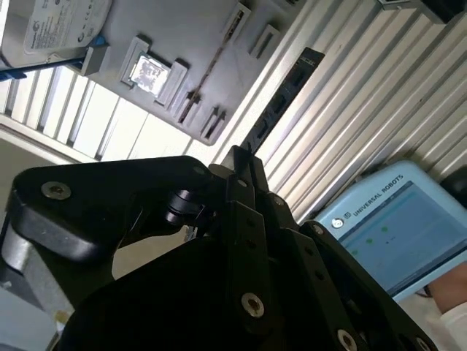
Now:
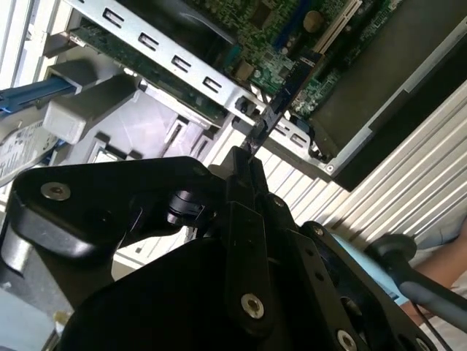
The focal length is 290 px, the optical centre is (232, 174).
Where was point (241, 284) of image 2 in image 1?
on the gripper
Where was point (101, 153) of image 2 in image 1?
[142, 58]
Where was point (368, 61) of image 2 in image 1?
out of view
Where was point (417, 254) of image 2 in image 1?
out of view
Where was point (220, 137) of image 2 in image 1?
[282, 37]
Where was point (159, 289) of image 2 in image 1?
on the gripper
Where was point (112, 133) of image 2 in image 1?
[154, 36]
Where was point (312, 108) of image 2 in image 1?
out of view
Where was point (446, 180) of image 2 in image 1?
out of view
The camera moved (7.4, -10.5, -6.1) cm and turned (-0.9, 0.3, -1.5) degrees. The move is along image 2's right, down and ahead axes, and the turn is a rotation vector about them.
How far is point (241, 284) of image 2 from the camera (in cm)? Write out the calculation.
Same point in image 1: it moves with the camera, so can't triangulate
Depth ≈ 6.6 cm
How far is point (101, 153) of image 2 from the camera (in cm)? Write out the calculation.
Same point in image 1: (142, 58)
Lens distortion: small
Without the rotation = (142, 58) rotated by (0.9, -0.3, 1.5) degrees = (143, 50)
Shift in y = 50 − 153 = -103 px
Pixels from centre = 50 − 174 = -124 px
Depth = (focal length × move down − pixels from centre × move ahead) ÷ shift = (290 × (-10.5) − (-124) × (-6.1)) ÷ (-103) = (-3045 − 756.4) ÷ (-103) = -3801.4 ÷ (-103) = 36.9 cm
